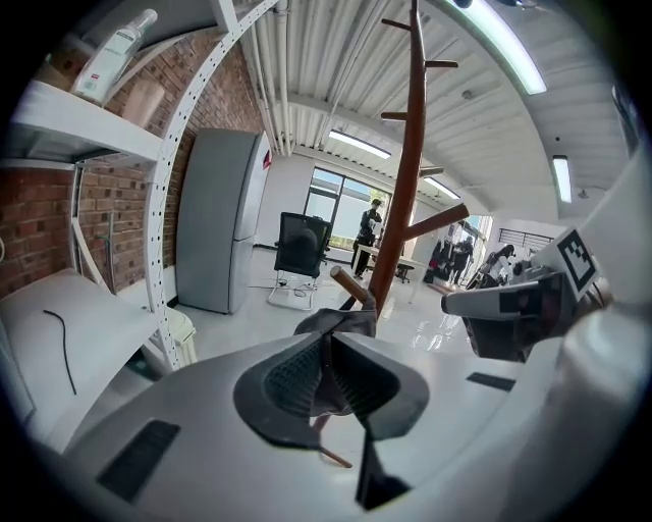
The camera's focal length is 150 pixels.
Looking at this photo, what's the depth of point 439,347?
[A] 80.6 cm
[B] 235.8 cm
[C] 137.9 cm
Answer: C
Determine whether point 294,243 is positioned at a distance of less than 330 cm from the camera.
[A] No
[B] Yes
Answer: B
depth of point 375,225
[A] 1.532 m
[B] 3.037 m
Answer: B
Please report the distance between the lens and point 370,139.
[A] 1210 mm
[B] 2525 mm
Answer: B
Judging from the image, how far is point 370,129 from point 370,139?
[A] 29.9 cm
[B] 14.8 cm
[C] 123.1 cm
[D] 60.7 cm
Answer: D
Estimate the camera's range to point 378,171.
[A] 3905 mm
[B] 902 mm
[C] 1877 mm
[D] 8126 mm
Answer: A
